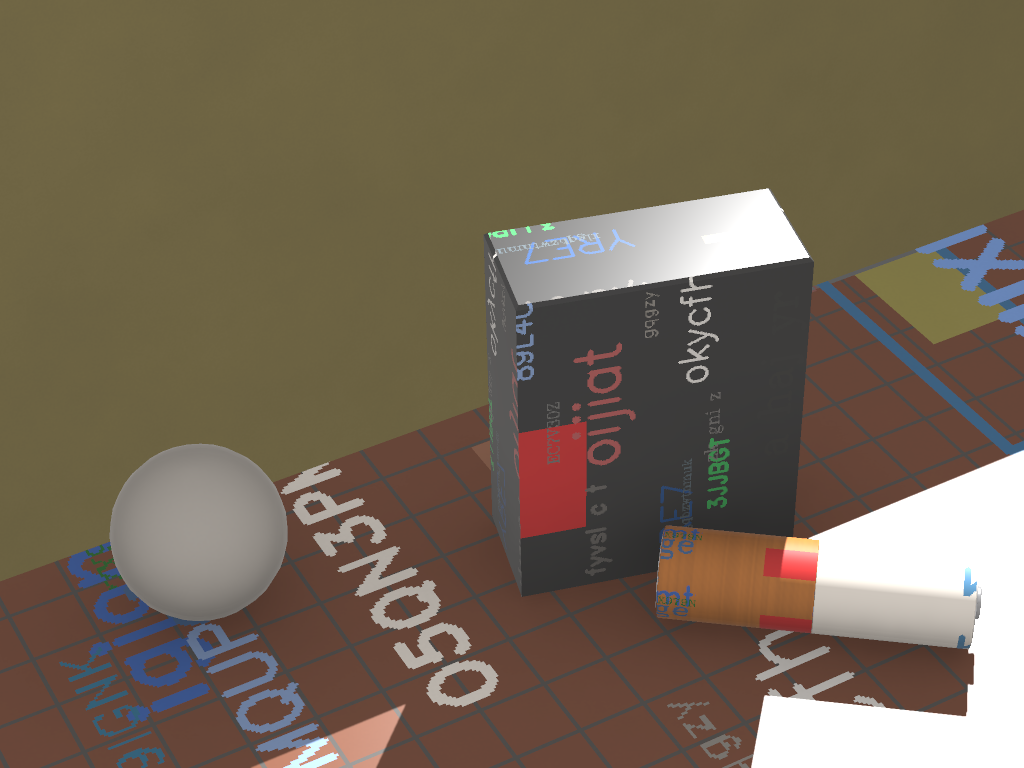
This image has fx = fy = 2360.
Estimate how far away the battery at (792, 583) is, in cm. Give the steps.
Real span ≈ 7.0 cm
Endpoints: (658, 570), (980, 603)
Apparent span = √((980 - 658)² + (603 - 570)²) = 324 px
Depth = focal length · real span / apparent span = 2360 · 7.0 / 324 = 51.0 cm
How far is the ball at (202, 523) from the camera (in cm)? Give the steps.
Real span ≈ 3.9 cm
Endpoints: (159, 611), (238, 453)
Apparent span = √((238 - 159)² + (611 - 453)²) = 177 px
Depth = focal length · real span / apparent span = 2360 · 3.9 / 177 = 52.0 cm
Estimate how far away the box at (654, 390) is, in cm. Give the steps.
Real span ≈ 7.2 cm
Endpoints: (489, 417), (805, 367)
Apparent span = √((805 - 489)² + (417 - 367)²) = 320 px
Depth = focal length · real span / apparent span = 2360 · 7.2 / 320 = 53.1 cm
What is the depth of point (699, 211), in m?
0.516
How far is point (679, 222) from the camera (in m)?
0.513
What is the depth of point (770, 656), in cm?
52.7
